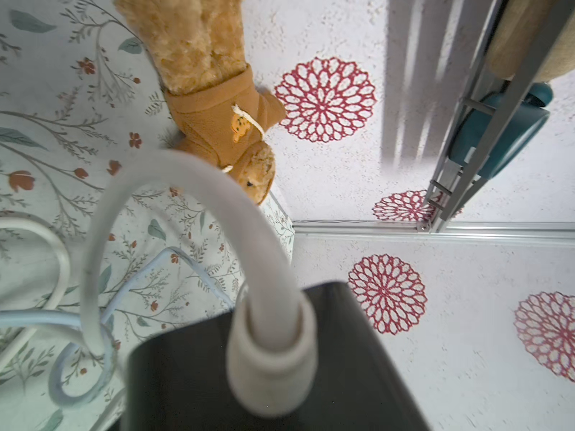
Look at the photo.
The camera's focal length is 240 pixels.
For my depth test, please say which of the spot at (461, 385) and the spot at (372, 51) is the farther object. spot at (461, 385)
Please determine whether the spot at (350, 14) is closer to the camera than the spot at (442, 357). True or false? true
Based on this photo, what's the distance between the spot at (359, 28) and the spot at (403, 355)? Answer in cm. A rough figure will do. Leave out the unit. 69
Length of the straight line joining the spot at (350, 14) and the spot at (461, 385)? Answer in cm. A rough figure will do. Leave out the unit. 75
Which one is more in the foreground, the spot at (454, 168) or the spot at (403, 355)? spot at (454, 168)
